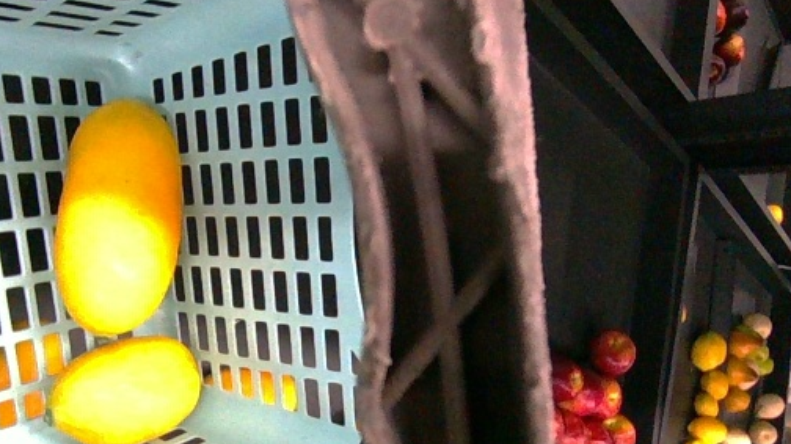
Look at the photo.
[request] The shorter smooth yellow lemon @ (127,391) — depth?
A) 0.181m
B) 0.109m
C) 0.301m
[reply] C
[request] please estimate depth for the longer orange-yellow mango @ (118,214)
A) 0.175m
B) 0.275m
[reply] B
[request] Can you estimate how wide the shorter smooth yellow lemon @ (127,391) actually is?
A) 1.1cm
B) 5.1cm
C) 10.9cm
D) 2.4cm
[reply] B
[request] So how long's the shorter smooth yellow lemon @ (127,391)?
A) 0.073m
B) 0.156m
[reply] A
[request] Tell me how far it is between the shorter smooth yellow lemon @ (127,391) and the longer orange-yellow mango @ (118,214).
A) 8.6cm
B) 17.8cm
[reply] A
